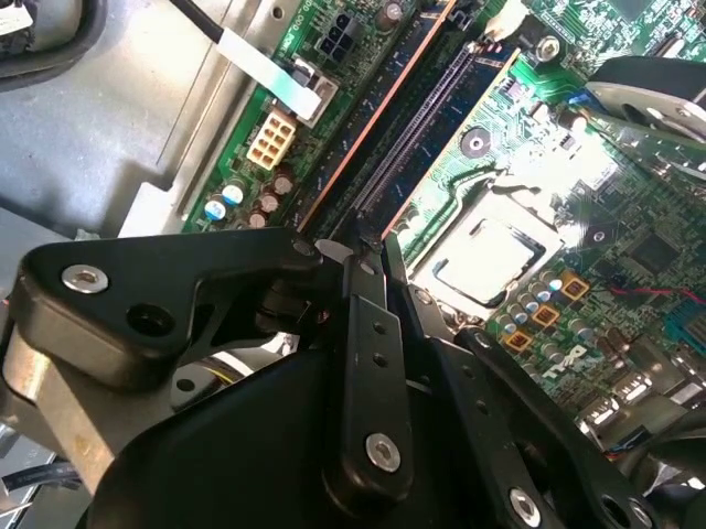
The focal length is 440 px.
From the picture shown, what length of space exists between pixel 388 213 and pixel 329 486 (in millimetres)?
107

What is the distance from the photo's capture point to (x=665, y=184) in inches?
7.24

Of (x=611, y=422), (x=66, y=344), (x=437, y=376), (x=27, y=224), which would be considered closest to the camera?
(x=66, y=344)

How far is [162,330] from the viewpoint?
0.072 meters

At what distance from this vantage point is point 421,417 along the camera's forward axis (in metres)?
0.082

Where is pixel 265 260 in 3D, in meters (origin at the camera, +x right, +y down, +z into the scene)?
(-0.020, -0.001, 0.099)

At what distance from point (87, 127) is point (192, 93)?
0.046 m

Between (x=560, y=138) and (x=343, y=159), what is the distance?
9.2 centimetres

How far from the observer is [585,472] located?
7.9 centimetres

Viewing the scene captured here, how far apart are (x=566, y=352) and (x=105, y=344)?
22.6 cm

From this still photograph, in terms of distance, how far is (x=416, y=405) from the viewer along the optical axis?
0.085 meters

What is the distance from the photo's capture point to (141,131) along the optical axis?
0.176m

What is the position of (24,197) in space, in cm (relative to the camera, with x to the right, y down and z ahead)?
(-14.2, -2.9, 18.7)

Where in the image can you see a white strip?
(259,66)

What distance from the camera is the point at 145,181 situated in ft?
0.611

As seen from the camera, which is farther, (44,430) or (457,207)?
(457,207)

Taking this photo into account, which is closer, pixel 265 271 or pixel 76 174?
pixel 265 271

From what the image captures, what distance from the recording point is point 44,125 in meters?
0.173
